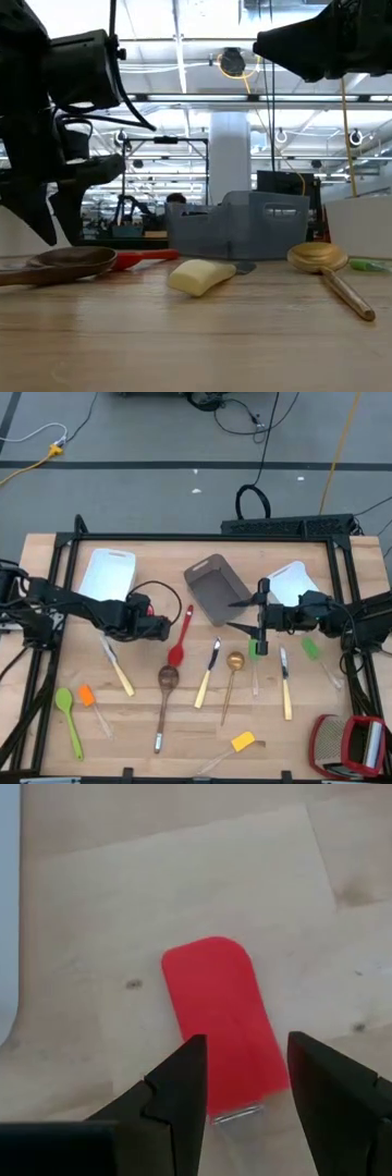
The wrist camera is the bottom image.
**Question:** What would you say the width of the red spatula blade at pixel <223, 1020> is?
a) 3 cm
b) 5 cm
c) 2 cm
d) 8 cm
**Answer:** a) 3 cm

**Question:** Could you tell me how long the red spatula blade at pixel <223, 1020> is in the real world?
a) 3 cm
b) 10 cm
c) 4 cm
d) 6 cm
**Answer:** d) 6 cm

